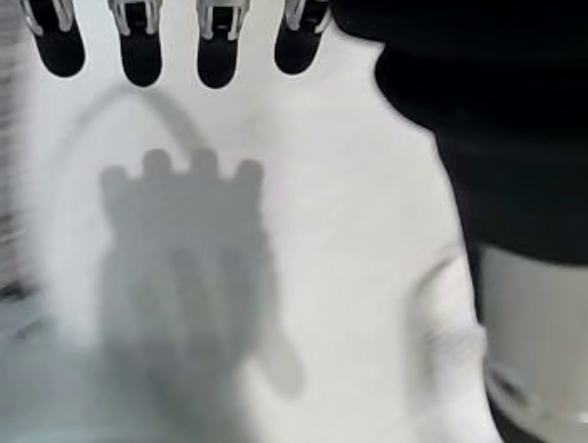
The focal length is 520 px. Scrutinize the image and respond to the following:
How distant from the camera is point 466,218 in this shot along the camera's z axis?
0.234 ft

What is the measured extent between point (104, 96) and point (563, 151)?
20.6 cm

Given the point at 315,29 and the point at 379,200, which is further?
the point at 379,200

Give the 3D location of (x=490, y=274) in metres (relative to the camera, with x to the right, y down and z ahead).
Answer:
(0.025, 0.007, 0.074)

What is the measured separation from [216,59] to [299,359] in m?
0.143

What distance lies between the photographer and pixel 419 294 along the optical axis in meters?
0.266

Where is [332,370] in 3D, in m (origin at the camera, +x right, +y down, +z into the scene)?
(0.017, 0.069, 0.254)

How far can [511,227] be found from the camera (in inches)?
2.60

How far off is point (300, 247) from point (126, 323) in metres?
0.117

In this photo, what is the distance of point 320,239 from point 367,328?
48mm

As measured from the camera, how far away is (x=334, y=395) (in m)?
0.254

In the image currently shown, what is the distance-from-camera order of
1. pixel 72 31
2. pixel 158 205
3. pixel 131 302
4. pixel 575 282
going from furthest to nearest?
pixel 131 302 > pixel 158 205 > pixel 72 31 > pixel 575 282

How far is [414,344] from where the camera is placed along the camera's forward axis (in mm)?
266

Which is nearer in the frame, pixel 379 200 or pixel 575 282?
pixel 575 282

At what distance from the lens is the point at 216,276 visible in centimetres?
23.8

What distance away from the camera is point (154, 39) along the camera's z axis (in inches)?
6.78

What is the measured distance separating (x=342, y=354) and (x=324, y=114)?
4.44 inches

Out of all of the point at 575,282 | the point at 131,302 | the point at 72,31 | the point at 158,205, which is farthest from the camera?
the point at 131,302

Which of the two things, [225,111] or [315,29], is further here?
[225,111]

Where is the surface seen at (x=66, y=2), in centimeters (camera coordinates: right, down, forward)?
(-6.5, -6.3, 14.0)

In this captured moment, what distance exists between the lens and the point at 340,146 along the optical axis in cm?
25.2

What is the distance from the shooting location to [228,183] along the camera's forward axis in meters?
0.239

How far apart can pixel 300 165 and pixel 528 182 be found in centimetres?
19.0
